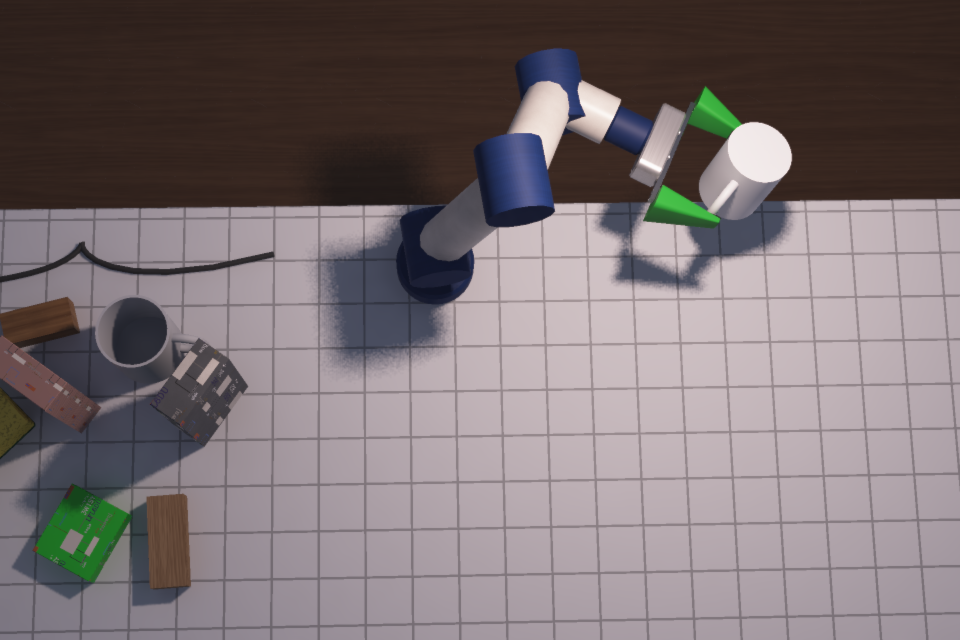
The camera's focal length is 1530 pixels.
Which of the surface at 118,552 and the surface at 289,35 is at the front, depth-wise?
The surface at 118,552 is closer to the camera.
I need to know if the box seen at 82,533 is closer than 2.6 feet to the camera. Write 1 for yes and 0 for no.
0
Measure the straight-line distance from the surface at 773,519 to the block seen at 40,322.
2.9 feet or so.
